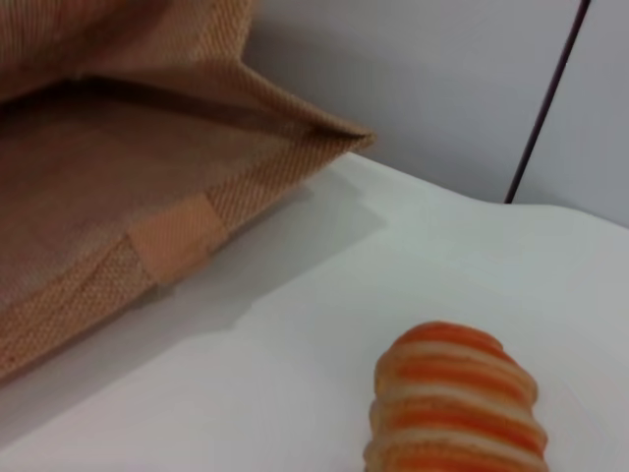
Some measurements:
### Estimate depth: the point at 567,269.
(A) 30.4 centimetres (B) 63.9 centimetres
(A)

### Estimate depth: the point at 174,411.
(A) 44.0 centimetres (B) 23.8 centimetres (C) 81.6 centimetres (D) 151.2 centimetres
(B)

### Estimate depth: the point at 380,327.
(A) 27.2 centimetres (B) 15.6 centimetres
(A)

